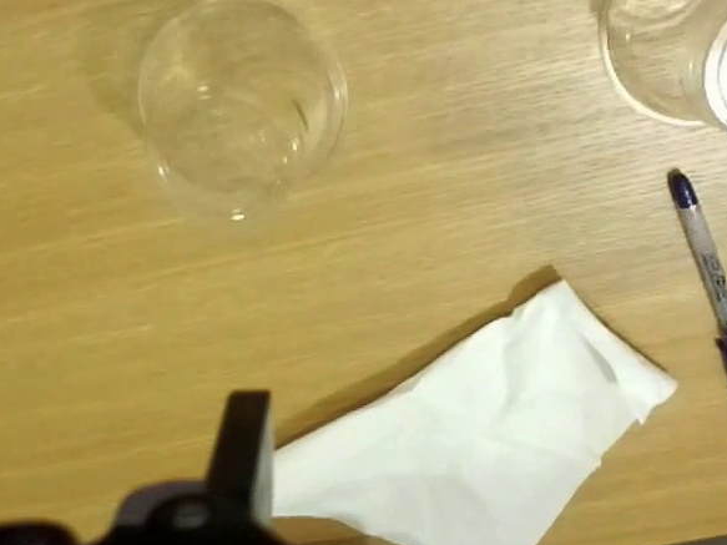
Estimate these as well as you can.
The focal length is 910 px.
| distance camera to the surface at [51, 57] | 39.7 cm. |
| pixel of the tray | Tray not visible. |
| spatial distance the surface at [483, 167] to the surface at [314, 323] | 11.5 cm. |
